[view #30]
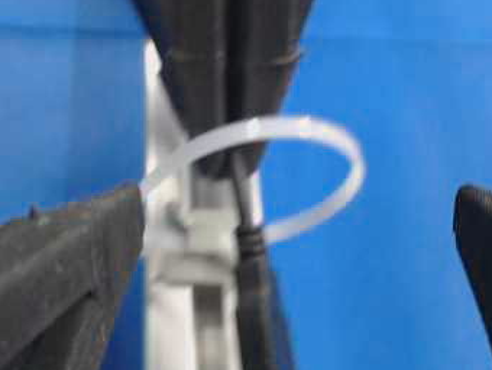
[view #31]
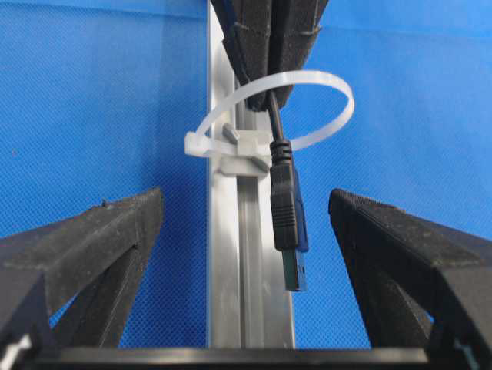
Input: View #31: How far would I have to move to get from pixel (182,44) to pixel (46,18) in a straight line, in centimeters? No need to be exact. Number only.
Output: 7
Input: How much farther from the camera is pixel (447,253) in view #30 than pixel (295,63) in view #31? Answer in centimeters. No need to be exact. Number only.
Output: 10
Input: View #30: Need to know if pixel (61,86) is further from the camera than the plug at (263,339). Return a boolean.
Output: True
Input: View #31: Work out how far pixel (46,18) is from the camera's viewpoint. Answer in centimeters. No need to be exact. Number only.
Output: 25
